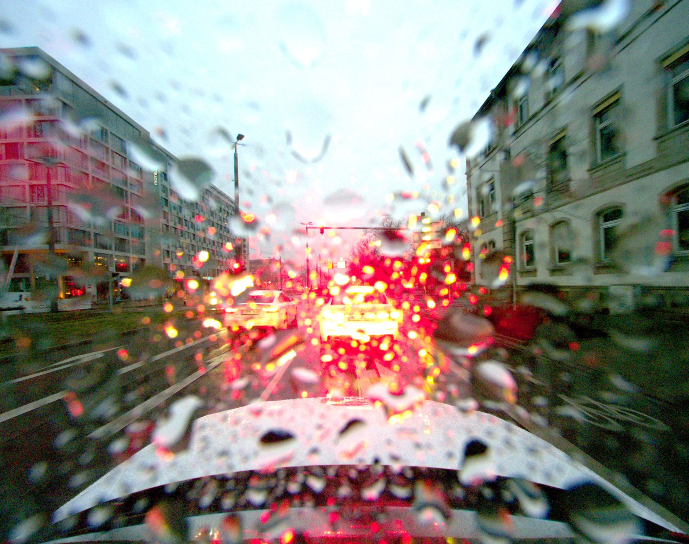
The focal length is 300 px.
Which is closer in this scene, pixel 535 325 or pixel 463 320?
pixel 535 325

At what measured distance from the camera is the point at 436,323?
5.99 m

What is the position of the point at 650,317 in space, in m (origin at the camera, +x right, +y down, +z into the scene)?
(9.32, 1.38, 9.13)

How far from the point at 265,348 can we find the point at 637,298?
11.8m

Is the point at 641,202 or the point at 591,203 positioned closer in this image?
the point at 641,202

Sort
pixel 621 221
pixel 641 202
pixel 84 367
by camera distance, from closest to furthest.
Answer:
pixel 84 367
pixel 641 202
pixel 621 221

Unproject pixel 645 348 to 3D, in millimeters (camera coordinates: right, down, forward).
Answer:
(5933, 1510, 5889)

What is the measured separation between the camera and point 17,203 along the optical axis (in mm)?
9391

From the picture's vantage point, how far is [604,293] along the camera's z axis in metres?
11.2

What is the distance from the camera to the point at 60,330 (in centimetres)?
1130

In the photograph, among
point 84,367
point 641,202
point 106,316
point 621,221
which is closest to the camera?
point 84,367

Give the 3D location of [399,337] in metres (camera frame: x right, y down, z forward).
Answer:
(1.13, 1.37, 6.18)

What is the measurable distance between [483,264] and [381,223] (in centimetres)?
755

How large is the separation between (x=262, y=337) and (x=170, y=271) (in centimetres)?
6713

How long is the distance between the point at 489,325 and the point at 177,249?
73781 mm

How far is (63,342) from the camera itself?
7.92 metres

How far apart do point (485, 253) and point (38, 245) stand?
58.8m

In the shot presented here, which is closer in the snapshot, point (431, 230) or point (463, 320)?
point (463, 320)

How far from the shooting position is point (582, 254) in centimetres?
1216

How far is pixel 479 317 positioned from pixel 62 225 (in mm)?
57022

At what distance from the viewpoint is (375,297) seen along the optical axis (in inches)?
249

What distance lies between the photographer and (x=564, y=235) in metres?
13.3

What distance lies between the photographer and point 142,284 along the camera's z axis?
194 ft
